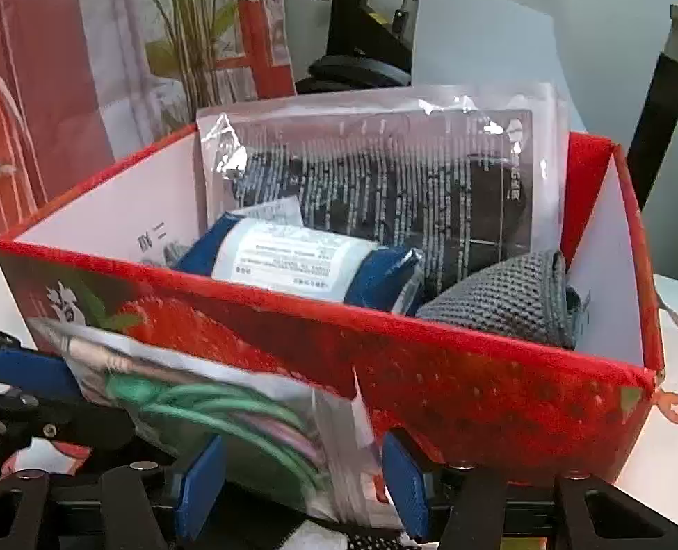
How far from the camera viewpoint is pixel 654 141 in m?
0.703

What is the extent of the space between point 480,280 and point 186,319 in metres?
0.145

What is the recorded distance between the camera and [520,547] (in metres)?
0.168

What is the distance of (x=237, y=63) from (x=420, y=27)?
1.058ft

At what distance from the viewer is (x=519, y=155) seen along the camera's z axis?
28.5 cm

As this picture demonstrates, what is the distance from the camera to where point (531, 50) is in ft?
2.941

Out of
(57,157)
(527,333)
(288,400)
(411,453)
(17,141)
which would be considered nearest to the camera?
(411,453)

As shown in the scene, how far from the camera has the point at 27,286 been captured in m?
0.236

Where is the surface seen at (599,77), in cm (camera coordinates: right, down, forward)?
(54.5, -42.0, 93.2)

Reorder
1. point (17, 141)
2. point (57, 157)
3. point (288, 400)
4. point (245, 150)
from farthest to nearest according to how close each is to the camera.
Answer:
point (57, 157), point (17, 141), point (245, 150), point (288, 400)

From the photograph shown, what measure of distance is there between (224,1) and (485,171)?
0.625 m

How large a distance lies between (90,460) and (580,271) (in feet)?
1.018

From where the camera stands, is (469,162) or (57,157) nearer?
(469,162)

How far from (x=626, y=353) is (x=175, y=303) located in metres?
0.162

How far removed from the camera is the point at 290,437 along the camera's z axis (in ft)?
0.588

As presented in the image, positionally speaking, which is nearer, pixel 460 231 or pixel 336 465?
pixel 336 465

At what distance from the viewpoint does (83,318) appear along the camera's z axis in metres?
0.226

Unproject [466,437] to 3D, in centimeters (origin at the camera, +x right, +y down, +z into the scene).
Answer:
(4.2, 5.2, 16.0)

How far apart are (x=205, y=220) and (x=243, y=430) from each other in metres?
0.251

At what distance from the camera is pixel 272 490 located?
20.1 centimetres

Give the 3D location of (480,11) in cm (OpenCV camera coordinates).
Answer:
(27.0, -49.7, 86.0)

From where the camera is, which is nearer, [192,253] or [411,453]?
[411,453]

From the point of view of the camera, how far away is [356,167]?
1.094 feet
